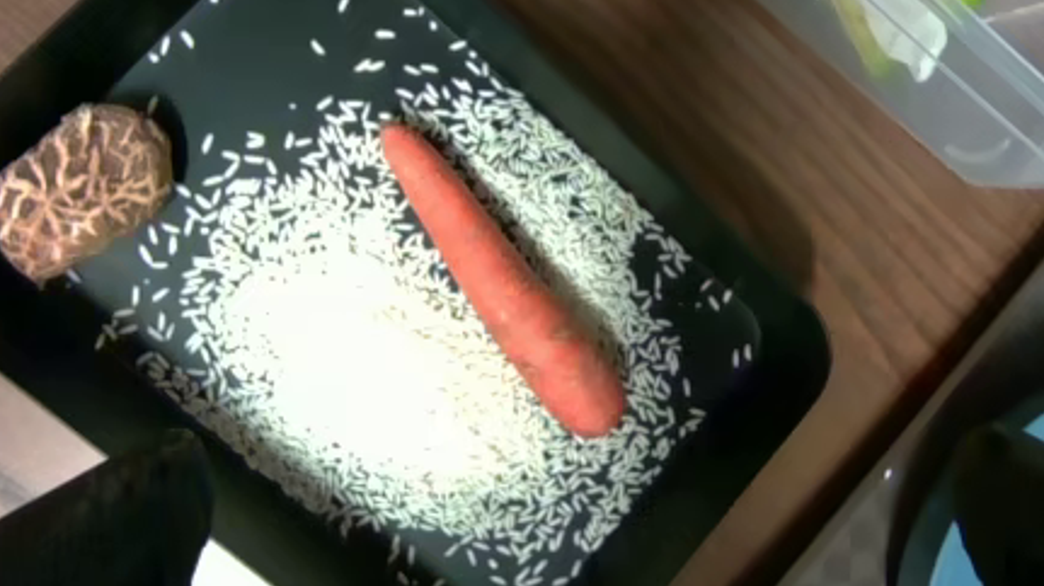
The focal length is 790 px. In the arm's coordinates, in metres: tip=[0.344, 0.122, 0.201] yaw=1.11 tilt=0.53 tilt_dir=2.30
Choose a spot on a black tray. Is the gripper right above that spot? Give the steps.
Black tray: at (27, 330)
Going straight down, the gripper lands at: (467, 302)
Offset right in the picture ≈ -0.147 m
Offset up in the picture ≈ -0.008 m
Picture right, in the arm's axes = (cos(yaw), sin(yaw)) = (cos(1.11), sin(1.11)) = (0.445, 0.896)
Picture up, in the arm's axes = (-sin(yaw), cos(yaw)) = (-0.896, 0.445)
Move = offset right * picture right + offset up * picture up = -0.147 * (0.445, 0.896) + (-0.008) * (-0.896, 0.445) = (-0.058, -0.135) m
Goal = tip + move = (0.344, 0.122) + (-0.058, -0.135) = (0.286, -0.013) m
Distance to move = sqrt((-0.058)^2 + (-0.135)^2) = 0.147 m
Lined up (within 0.02 m)? 0.147 >= 0.02, so no
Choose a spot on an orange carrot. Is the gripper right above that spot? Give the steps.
Orange carrot: at (543, 337)
Going straight down, the gripper lands at: (467, 302)
Offset right in the picture ≈ 0.026 m
Offset up in the picture ≈ -0.012 m
Picture right, in the arm's axes = (cos(yaw), sin(yaw)) = (cos(1.11), sin(1.11)) = (0.445, 0.896)
Picture up, in the arm's axes = (-sin(yaw), cos(yaw)) = (-0.896, 0.445)
Move = offset right * picture right + offset up * picture up = 0.026 * (0.445, 0.896) + (-0.012) * (-0.896, 0.445) = (0.022, 0.018) m
Goal = tip + move = (0.344, 0.122) + (0.022, 0.018) = (0.366, 0.140) m
Distance to move = sqrt(0.022^2 + 0.018^2) = 0.028 m
Lined up (within 0.02 m)? 0.028 >= 0.02, so no
